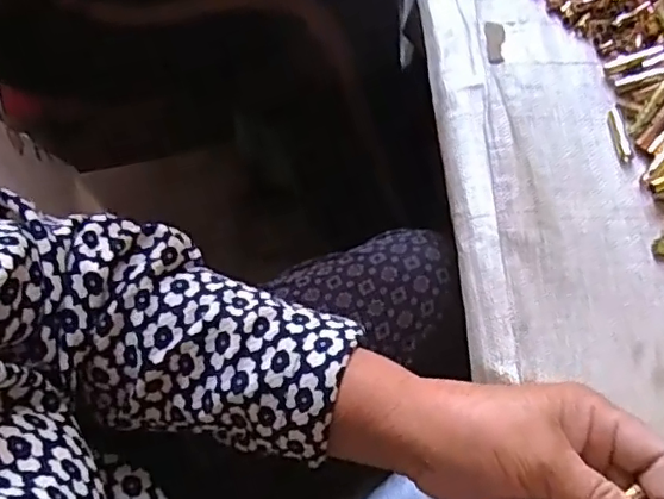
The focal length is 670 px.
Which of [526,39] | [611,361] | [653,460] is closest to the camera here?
[653,460]

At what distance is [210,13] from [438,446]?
15.64 inches

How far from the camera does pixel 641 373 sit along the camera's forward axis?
36.9 cm

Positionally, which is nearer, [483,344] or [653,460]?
[653,460]

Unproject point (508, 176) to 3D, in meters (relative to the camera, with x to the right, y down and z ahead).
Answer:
(0.112, -0.046, 0.426)

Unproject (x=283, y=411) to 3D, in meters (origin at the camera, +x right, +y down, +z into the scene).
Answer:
(-0.023, 0.078, 0.323)

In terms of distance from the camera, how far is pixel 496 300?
15.48 inches

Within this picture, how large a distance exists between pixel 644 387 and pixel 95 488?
0.940 ft

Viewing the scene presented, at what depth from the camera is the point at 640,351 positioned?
14.79 inches

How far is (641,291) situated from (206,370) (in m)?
0.256

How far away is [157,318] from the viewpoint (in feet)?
1.102

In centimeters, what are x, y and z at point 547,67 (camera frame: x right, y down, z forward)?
(15.6, -13.1, 48.6)

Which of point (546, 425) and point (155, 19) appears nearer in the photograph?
point (546, 425)

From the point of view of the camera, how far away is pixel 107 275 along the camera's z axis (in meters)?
0.338

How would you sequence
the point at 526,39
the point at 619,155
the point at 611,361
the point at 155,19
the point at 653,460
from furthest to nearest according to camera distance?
the point at 155,19
the point at 526,39
the point at 619,155
the point at 611,361
the point at 653,460

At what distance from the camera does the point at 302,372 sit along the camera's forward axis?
321 millimetres

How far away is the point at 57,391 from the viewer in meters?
0.323

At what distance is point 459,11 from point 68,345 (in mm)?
368

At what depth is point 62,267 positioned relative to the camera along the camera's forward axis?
0.329 metres

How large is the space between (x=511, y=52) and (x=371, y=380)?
293mm

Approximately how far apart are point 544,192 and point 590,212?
0.103 feet

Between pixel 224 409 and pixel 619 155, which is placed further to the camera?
pixel 619 155

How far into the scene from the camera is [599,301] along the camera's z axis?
1.281 ft
